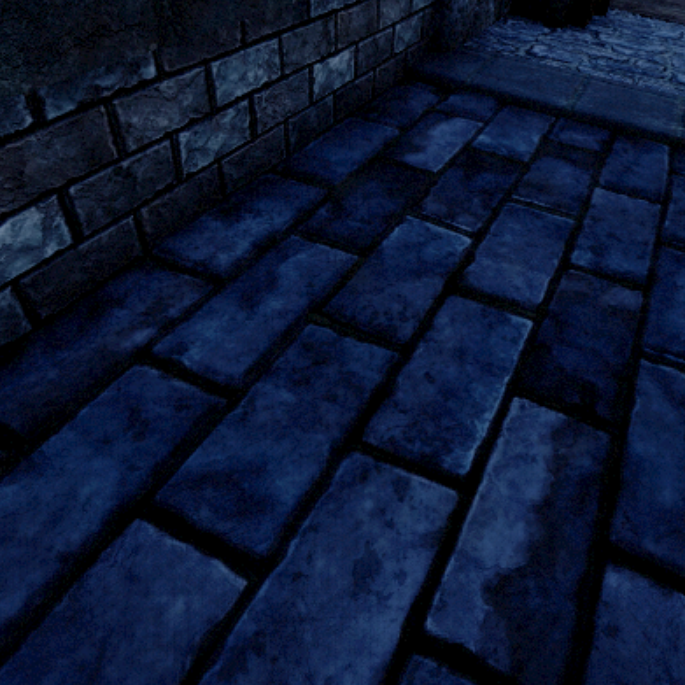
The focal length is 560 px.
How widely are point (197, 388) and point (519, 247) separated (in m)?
1.12

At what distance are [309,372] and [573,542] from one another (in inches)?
27.7

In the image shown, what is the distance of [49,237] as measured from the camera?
145 centimetres

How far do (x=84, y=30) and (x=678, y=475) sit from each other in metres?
1.65

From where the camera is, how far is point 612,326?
1.56m

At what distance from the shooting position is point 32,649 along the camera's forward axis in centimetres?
97

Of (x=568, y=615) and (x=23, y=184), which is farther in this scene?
(x=23, y=184)

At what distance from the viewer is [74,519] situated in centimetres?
112

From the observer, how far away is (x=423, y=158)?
2.28 m

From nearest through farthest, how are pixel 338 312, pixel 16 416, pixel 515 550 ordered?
pixel 515 550 < pixel 16 416 < pixel 338 312

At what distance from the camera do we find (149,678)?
0.93 meters

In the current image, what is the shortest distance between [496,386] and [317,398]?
439mm

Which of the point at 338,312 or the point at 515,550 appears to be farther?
the point at 338,312

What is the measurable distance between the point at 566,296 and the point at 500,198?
23.9 inches

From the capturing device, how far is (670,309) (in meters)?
1.59

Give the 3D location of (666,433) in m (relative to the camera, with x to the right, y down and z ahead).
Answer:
(0.78, 0.22, 1.25)

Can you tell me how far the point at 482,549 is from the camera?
1.07m

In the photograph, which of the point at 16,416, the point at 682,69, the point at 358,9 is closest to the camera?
the point at 16,416

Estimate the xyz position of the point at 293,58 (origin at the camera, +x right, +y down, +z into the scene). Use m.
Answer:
(-0.16, -1.02, 2.04)

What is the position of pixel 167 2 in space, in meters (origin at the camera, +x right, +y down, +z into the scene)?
(-0.43, -0.87, 1.49)

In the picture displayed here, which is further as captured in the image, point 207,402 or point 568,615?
point 207,402

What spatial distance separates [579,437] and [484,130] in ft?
5.60

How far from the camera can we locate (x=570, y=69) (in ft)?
10.1
